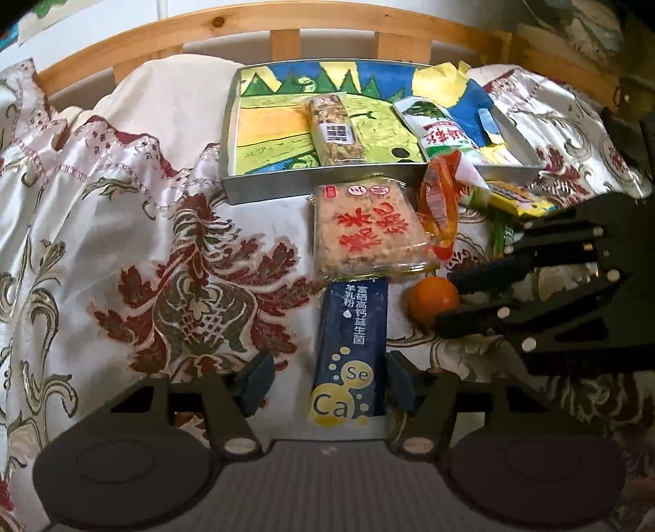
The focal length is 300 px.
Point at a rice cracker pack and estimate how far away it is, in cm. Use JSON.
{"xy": [368, 228], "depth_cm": 20.8}
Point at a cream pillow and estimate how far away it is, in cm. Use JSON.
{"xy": [163, 94], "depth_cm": 29.4}
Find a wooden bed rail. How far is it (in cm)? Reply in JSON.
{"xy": [286, 24], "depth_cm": 34.4}
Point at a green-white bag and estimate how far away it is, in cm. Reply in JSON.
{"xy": [442, 131], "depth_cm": 29.9}
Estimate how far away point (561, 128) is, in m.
0.319
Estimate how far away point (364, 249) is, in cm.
19.5
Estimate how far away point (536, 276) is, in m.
0.192
